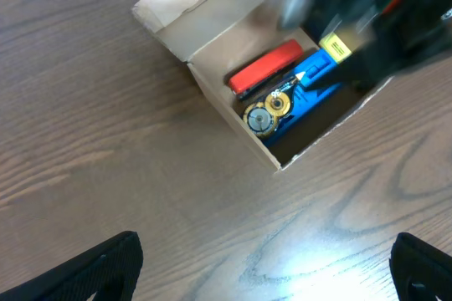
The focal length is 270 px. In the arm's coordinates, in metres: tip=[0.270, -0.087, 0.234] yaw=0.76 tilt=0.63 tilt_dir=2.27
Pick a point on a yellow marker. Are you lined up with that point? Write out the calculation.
Yellow marker: pixel (331, 43)
Going straight down, the gripper lands at: (254, 212)
Error right in the image ≈ 0.097 m
Error up in the image ≈ 0.218 m
Image right, in the arm's axes = (cos(yaw), sin(yaw)) = (cos(0.76), sin(0.76)) = (0.725, 0.689)
Image up, in the arm's axes = (-sin(yaw), cos(yaw)) = (-0.689, 0.725)
Move = error right × image right + error up × image up = 0.097 × (0.725, 0.689) + 0.218 × (-0.689, 0.725) = (-0.080, 0.225) m
Target = tip + move = (0.270, -0.087) + (-0.080, 0.225) = (0.190, 0.138) m
Length of the move = √((-0.080)² + 0.225²) = 0.239 m
Lined up (within 0.02 m)? 0.239 ≥ 0.02, so no
